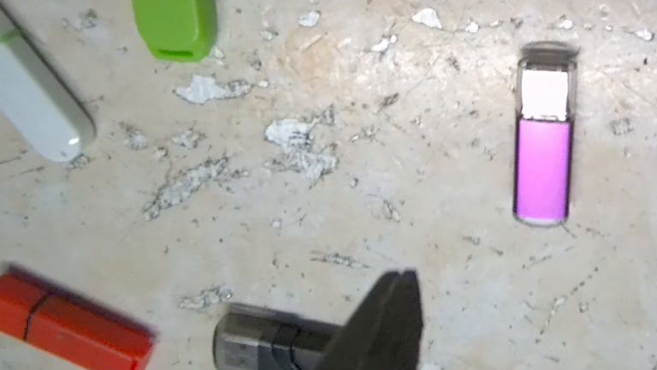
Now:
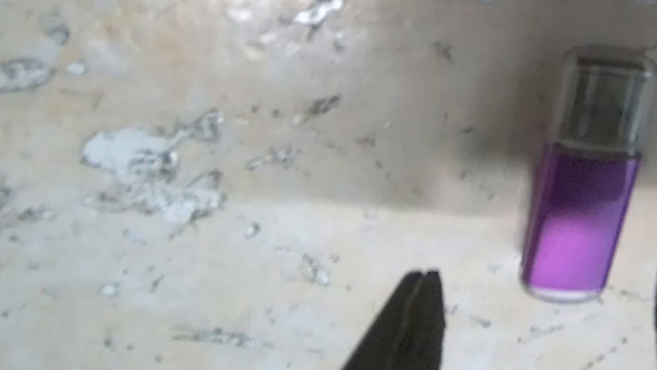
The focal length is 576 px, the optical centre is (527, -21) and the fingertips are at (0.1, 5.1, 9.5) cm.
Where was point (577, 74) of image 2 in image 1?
[529, 74]
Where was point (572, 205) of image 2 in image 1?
[537, 161]
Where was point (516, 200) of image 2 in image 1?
[506, 160]
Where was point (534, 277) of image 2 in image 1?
[520, 214]
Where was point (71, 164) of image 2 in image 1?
[259, 141]
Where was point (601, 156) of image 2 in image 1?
[549, 125]
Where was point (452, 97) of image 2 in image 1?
[460, 91]
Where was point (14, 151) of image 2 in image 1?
[232, 134]
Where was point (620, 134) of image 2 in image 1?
[558, 109]
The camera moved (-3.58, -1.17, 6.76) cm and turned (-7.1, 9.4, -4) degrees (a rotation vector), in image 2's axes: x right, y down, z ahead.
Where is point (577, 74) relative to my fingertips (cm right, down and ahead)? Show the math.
Match in image 1: (529, 74)
Lens distortion: small
Corrected for the turn = (529, 74) rotated by (7.1, -9.4, 4) degrees = (430, -1)
Disparity in x = 430 - 577 = -147 px
Pixels from centre = 430 - 527 = -97 px
Depth = (focal length · move right - pixels from centre · move ahead) / disparity = (576 · (-3.58) - (-97) · 6.76) / (-147) = (-2062.08 - (-655.72)) / (-147) = -1406.36 / (-147) = 9.6 cm
Right of the camera = (x - centre x) · depth / focal length = (577 - 527) · 9.6 / 576 = 0.8 cm
Down from the camera = (y - centre y) · depth / focal length = (74 - (-21)) · 9.6 / 576 = 1.6 cm
Offset = (right, down, depth) - fingertips = (0.8, 1.6, 9.6) - (0.1, 5.1, 9.5) = (0.7, -3.5, 0.1) cm
Is that point where the fingertips would close? no
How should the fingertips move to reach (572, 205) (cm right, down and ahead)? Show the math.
Match in image 1: (537, 161)
Lens distortion: small
Corrected for the turn = (537, 161) rotated by (7.1, -9.4, 4) degrees = (433, 84)
Disparity in x = 433 - 572 = -139 px
Pixels from centre = 433 - 527 = -94 px
Depth = (focal length · move right - pixels from centre · move ahead) / disparity = (576 · (-3.58) - (-94) · 6.76) / (-139) = (-2062.08 - (-635.44)) / (-139) = -1426.64 / (-139) = 10.3 cm
Right of the camera ≈ 0.8 cm
Down from the camera ≈ 3.7 cm
Offset = (right, down, depth) - fingertips = (0.8, 3.7, 10.3) - (0.1, 5.1, 9.5) = (0.7, -1.4, 0.8) cm
Is that point where the fingertips would close? maybe
